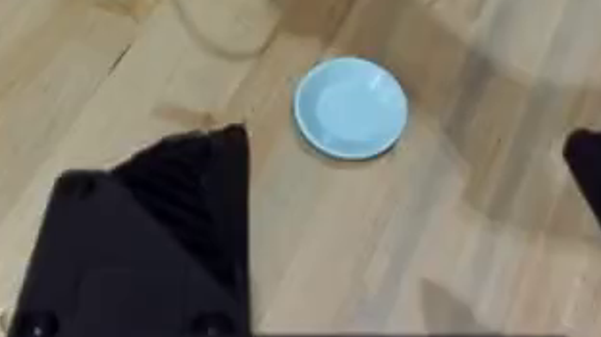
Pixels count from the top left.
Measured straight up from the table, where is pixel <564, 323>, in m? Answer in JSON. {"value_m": 0.000}
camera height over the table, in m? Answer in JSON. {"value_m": 0.450}
